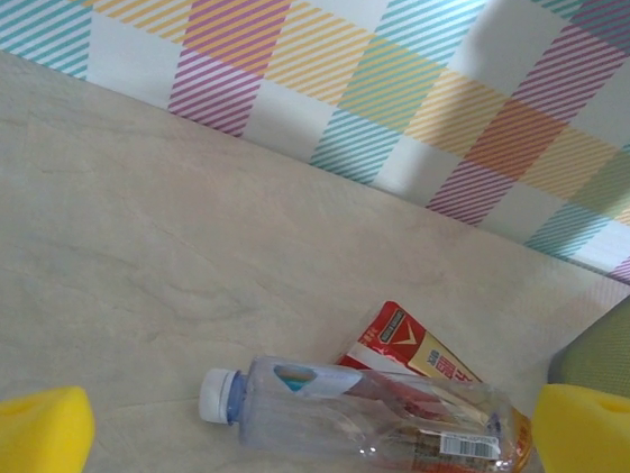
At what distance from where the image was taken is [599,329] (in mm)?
420

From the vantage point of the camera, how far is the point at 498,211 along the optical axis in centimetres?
61.0

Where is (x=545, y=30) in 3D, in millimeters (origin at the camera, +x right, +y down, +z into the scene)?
(234, -209, 451)

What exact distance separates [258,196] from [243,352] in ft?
0.606

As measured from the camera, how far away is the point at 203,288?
0.348 metres

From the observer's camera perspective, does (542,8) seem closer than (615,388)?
No

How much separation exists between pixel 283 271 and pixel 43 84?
1.014ft

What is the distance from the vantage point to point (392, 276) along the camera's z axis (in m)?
0.458

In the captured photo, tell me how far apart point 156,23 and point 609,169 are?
56.6 cm

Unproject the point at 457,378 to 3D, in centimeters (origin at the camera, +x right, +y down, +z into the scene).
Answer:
(9.9, 9.8, 30.4)

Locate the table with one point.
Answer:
(125, 254)

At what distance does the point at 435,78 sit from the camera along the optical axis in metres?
0.482

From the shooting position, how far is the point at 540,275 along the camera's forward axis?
59.3 cm

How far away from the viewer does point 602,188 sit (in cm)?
58.9

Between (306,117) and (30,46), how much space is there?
0.293 metres

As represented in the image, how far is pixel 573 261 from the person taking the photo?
2.235 ft

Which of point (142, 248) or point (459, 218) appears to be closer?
point (142, 248)

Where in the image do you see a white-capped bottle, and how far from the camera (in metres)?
(365,414), 0.247 metres

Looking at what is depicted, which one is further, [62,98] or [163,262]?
[62,98]
